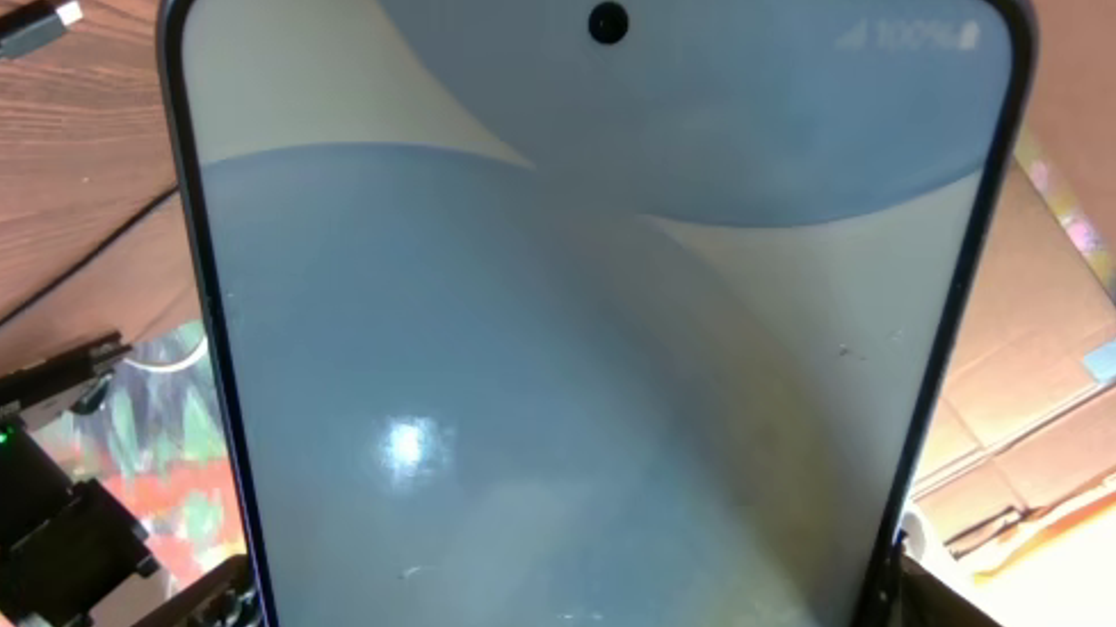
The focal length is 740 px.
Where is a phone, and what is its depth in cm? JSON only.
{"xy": [589, 183], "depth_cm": 6.9}
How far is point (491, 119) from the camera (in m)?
0.07
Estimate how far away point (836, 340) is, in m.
0.07
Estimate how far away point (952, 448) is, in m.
0.90
